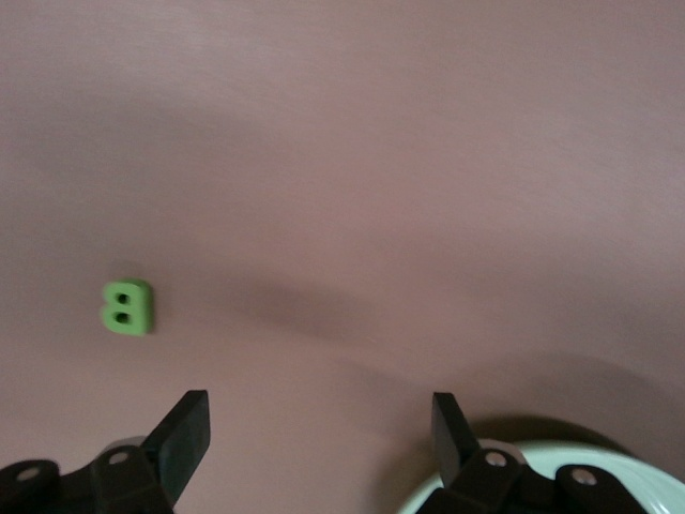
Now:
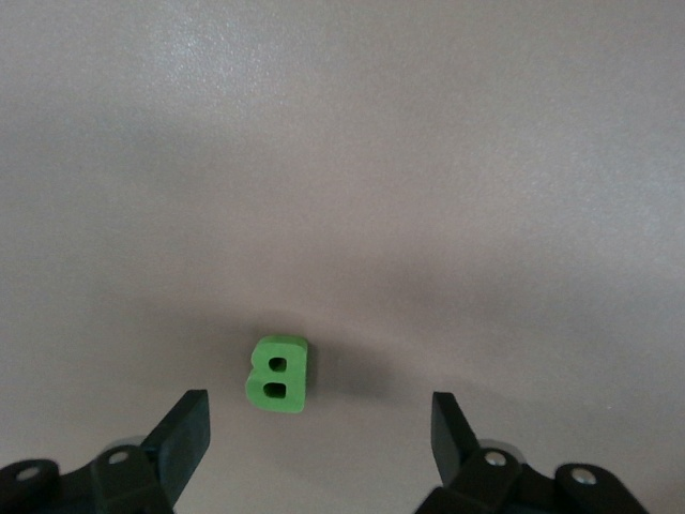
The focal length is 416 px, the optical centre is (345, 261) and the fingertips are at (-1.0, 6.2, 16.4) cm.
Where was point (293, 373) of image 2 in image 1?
[135, 307]
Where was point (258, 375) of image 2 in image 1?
[108, 305]
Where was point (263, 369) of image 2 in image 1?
[112, 302]
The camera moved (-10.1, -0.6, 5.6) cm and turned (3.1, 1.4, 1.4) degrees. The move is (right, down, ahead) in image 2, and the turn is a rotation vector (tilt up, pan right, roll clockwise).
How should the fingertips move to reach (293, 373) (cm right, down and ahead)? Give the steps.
In image 1: (135, 307)
Lens distortion: small
Corrected for the turn = (135, 307) rotated by (-3.1, -1.4, -1.4) degrees = (122, 336)
Disparity in x = 122 − 293 = -171 px
Pixels from centre = 122 − 345 = -223 px
Depth = (focal length × move right − pixels from centre × move ahead) / disparity = (416 × (-10.1) − (-223) × 5.6) / (-171) = (-4201.6 − (-1248.8)) / (-171) = -2952.8 / (-171) = 17.3 cm
Right of the camera = (x − centre x) × depth / focal length = (293 − 345) × 17.3 / 416 = -2.2 cm
Down from the camera = (y − centre y) × depth / focal length = (373 − 261) × 17.3 / 416 = 4.7 cm
Offset = (right, down, depth) − fingertips = (-2.2, 4.7, 17.3) − (-1.0, 6.2, 16.4) = (-1.2, -1.5, 0.9) cm
Would the fingertips close on that exact spot? maybe
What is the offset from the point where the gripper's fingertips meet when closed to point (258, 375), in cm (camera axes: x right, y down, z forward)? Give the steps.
In image 1: (108, 305)
Lens distortion: small
Corrected for the turn = (108, 305) rotated by (-3.1, -1.4, -1.4) degrees = (94, 335)
Disparity in x = 94 − 258 = -164 px
Pixels from centre = 94 − 345 = -251 px
Depth = (focal length × move right − pixels from centre × move ahead) / disparity = (416 × (-10.1) − (-251) × 5.6) / (-164) = (-4201.6 − (-1405.6)) / (-164) = -2796 / (-164) = 17.0 cm
Right of the camera = (x − centre x) × depth / focal length = (258 − 345) × 17.0 / 416 = -3.6 cm
Down from the camera = (y − centre y) × depth / focal length = (375 − 261) × 17.0 / 416 = 4.7 cm
Offset = (right, down, depth) − fingertips = (-3.6, 4.7, 17.0) − (-1.0, 6.2, 16.4) = (-2.6, -1.5, 0.6) cm
Would the fingertips close on that exact spot? maybe
